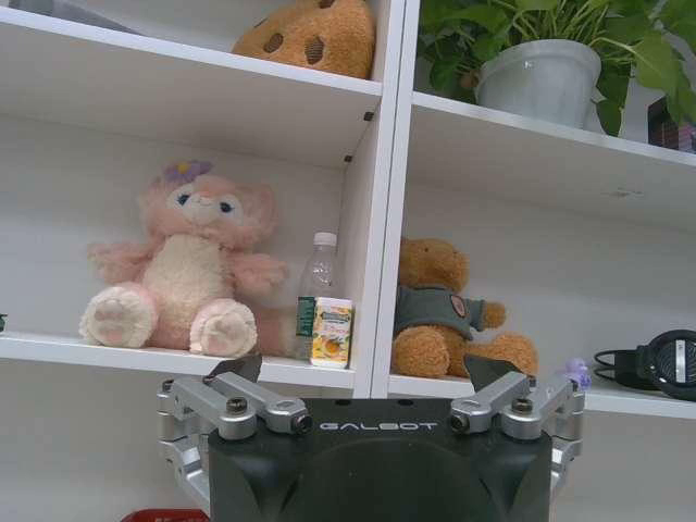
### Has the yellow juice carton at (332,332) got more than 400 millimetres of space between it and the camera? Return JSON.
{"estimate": true}

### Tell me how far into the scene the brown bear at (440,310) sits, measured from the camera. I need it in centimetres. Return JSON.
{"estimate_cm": 60.3}

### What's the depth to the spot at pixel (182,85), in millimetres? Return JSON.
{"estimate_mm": 526}

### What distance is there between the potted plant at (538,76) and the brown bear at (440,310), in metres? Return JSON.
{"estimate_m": 0.354}

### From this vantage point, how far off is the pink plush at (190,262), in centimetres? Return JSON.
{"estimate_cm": 54.2}

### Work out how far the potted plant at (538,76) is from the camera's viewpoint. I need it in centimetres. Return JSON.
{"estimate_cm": 59.0}

